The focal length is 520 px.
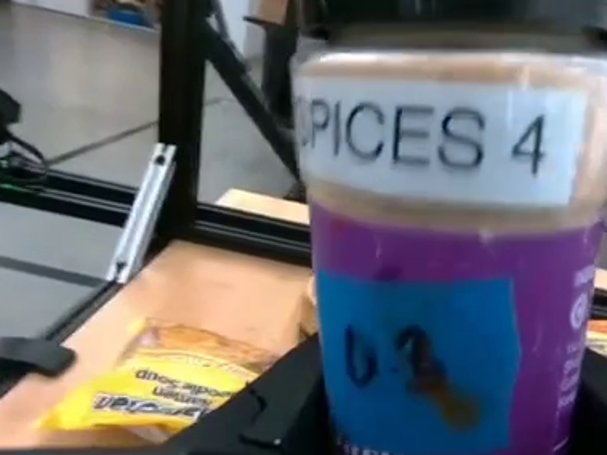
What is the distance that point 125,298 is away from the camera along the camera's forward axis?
19.57 inches

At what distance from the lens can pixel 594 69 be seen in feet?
0.172

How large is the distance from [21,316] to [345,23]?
2.003 meters

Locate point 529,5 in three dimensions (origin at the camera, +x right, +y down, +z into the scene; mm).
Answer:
(24, -24, 53)

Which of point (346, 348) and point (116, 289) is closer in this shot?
point (346, 348)

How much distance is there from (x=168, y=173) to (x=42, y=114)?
3330 millimetres

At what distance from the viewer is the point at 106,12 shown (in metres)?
5.400

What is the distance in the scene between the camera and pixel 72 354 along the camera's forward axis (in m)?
0.411

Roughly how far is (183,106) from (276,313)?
0.756 feet

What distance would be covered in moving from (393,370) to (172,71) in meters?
0.524

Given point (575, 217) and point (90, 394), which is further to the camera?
point (90, 394)

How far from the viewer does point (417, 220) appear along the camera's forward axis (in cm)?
5.8

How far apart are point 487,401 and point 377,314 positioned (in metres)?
0.018

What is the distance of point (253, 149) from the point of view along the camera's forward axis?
3.514m

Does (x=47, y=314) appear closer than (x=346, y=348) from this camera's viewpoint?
No

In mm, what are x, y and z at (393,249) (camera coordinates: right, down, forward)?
(11, 3, 60)

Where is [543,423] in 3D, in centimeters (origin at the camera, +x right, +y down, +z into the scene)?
(3.2, 2.6, 6.3)

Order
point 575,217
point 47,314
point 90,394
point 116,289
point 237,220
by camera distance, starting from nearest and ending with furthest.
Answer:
point 575,217
point 90,394
point 116,289
point 237,220
point 47,314

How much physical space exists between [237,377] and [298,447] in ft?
0.955

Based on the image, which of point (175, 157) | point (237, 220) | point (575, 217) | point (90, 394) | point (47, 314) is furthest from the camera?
point (47, 314)

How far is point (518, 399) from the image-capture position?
0.061 metres

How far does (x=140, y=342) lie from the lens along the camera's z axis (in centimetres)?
37.3

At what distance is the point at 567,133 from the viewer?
53 mm
